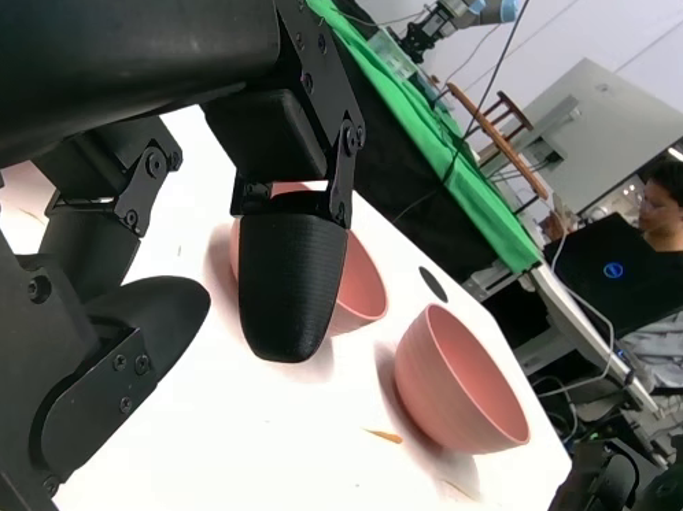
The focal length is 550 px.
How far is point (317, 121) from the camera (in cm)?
12.7
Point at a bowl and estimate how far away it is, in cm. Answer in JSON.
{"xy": [457, 395], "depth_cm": 36.6}
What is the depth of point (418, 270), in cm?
72.5
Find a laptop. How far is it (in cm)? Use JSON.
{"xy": [606, 262], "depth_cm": 163.1}
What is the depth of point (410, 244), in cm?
78.3
